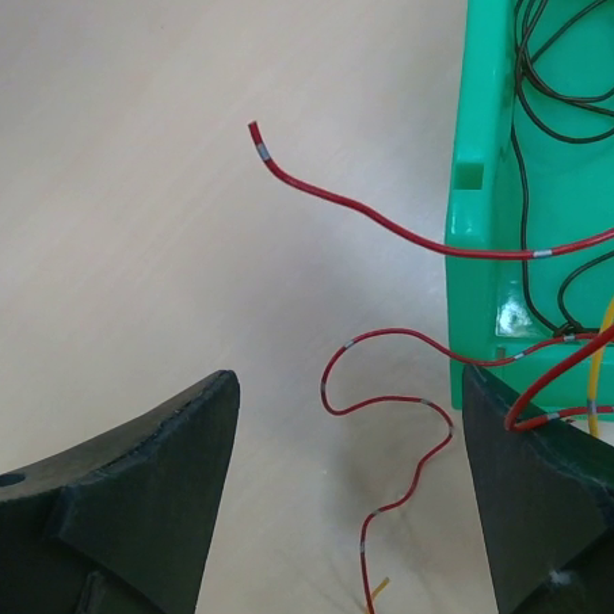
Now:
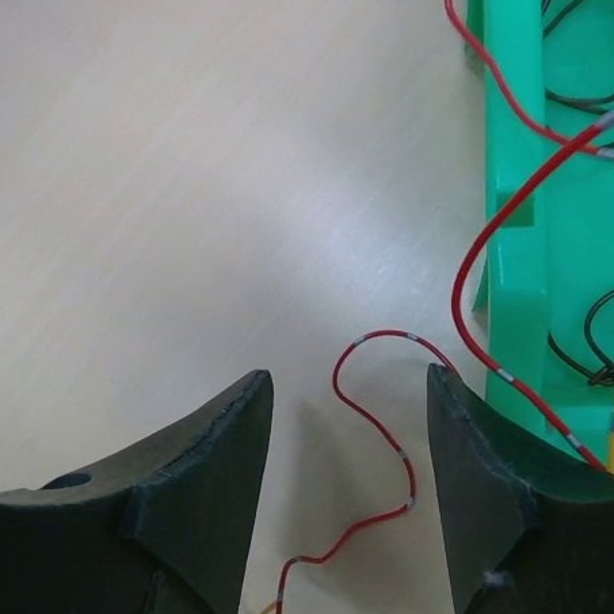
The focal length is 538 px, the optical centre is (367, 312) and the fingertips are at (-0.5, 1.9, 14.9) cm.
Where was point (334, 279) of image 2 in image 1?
[360, 242]
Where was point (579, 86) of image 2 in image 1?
[578, 86]
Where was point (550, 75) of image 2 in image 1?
[556, 75]
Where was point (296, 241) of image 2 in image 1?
[330, 211]
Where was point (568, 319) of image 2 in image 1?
[547, 284]
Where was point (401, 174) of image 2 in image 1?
[425, 154]
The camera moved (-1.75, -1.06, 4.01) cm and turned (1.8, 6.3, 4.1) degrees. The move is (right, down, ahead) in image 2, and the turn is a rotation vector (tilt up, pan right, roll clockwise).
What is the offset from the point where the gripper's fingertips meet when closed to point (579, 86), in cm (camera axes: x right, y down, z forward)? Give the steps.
Match in image 1: (578, 86)
Lens distortion: small
Corrected for the turn = (578, 86) rotated by (-1.8, -6.3, -4.1) degrees = (495, 101)
Shift in x = 495 - 579 = -84 px
Pixels from centre = 495 - 367 = 128 px
Depth = (focal length × move right - pixels from centre × move ahead) / shift = (538 × (-1.75) - 128 × 4.01) / (-84) = (-941.5 - 513.28) / (-84) = -1454.78 / (-84) = 17.3 cm
Right of the camera = (x - centre x) × depth / focal length = (579 - 367) × 17.3 / 538 = 6.8 cm
Down from the camera = (y - centre y) × depth / focal length = (86 - 312) × 17.3 / 538 = -7.3 cm
Offset = (right, down, depth) - fingertips = (6.8, -7.3, 17.3) - (-0.5, 1.9, 14.9) = (7.3, -9.2, 2.4) cm
If I closed now, would that point be between the fingertips? no
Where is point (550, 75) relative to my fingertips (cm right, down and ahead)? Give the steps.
Match in image 1: (556, 75)
Lens distortion: small
Corrected for the turn = (556, 75) rotated by (-1.8, -6.3, -4.1) degrees = (474, 91)
Shift in x = 474 - 550 = -76 px
Pixels from centre = 474 - 367 = 107 px
Depth = (focal length × move right - pixels from centre × move ahead) / shift = (538 × (-1.75) - 107 × 4.01) / (-76) = (-941.5 - 429.07) / (-76) = -1370.57 / (-76) = 18.0 cm
Right of the camera = (x - centre x) × depth / focal length = (550 - 367) × 18.0 / 538 = 6.1 cm
Down from the camera = (y - centre y) × depth / focal length = (75 - 312) × 18.0 / 538 = -7.9 cm
Offset = (right, down, depth) - fingertips = (6.1, -7.9, 18.0) - (-0.5, 1.9, 14.9) = (6.6, -9.8, 3.1) cm
If I closed now, would that point be between the fingertips? no
